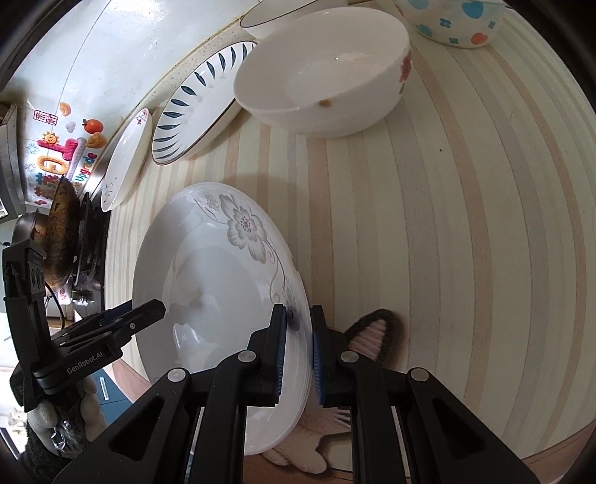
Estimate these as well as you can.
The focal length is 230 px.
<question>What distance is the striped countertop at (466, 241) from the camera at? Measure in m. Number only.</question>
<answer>0.11</answer>
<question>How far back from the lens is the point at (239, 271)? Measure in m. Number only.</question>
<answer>0.15</answer>
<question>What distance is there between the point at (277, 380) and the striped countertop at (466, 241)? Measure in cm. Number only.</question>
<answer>12</answer>
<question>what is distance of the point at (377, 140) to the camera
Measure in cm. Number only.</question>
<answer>14</answer>
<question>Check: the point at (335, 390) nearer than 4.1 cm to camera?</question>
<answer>No</answer>
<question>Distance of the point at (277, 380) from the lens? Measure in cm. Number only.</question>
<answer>7</answer>
